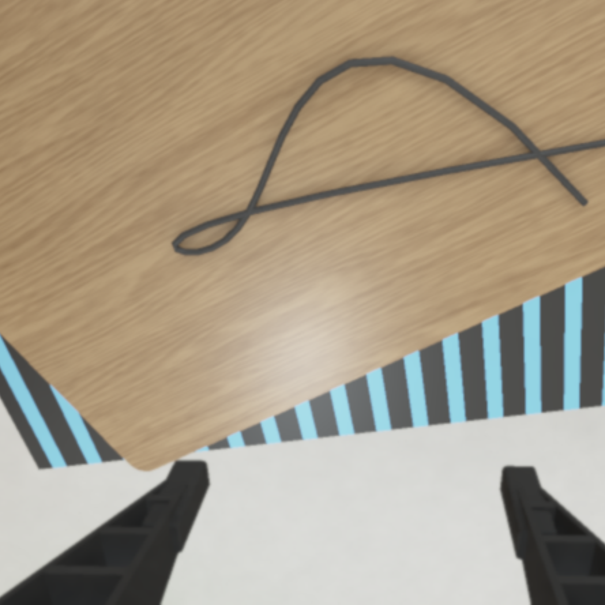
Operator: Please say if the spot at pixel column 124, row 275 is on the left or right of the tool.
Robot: left
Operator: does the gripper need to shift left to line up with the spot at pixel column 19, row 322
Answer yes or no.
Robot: yes
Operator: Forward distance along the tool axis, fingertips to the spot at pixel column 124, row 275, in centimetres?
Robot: ~25.3 centimetres
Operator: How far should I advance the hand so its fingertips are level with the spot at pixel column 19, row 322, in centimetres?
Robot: ~25.3 centimetres
